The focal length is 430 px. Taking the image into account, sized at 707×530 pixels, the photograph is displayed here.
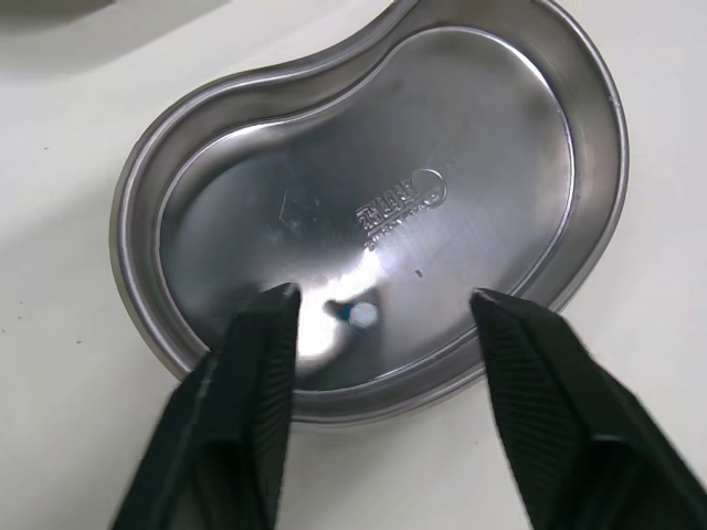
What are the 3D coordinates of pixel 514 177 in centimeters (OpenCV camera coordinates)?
(6.2, -3.5, 16.6)

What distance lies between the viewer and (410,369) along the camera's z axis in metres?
0.14

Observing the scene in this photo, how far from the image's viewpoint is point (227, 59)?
0.15 meters

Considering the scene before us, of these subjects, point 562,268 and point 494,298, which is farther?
point 562,268

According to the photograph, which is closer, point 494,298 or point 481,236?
point 494,298

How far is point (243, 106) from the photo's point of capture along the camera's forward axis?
0.445 ft

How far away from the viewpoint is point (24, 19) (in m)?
0.13

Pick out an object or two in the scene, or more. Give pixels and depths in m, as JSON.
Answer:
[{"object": "blue-white capsule", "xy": [360, 316], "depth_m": 0.144}]

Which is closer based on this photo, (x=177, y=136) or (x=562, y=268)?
(x=177, y=136)

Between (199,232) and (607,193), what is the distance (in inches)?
5.68

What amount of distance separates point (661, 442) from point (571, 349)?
0.02 meters

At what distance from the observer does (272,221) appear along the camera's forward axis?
0.14 m

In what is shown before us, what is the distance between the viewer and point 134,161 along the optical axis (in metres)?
0.12

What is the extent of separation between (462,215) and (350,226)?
4.3 cm

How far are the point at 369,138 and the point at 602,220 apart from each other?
0.09 m

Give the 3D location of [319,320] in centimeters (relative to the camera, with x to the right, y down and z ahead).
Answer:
(-1.1, 1.7, 14.0)

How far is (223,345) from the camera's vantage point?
0.07 meters

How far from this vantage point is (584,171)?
0.544 ft
